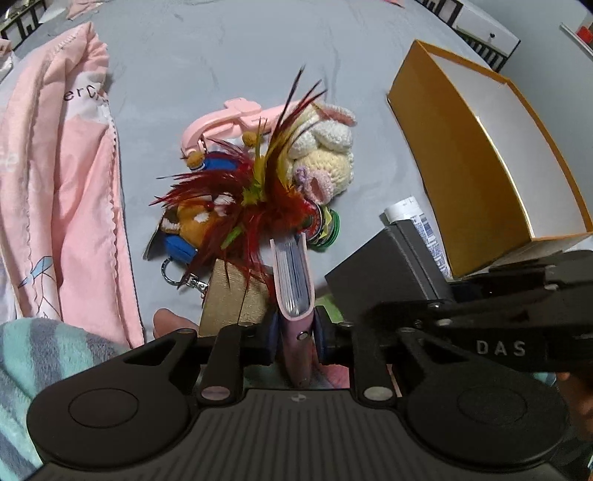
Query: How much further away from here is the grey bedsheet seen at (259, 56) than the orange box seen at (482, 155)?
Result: 14.8 cm
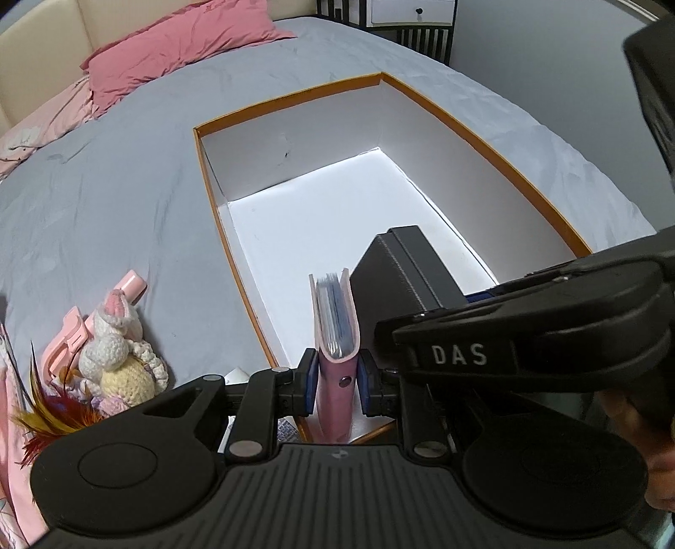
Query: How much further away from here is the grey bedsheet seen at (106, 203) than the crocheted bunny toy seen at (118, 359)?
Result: 17.4 cm
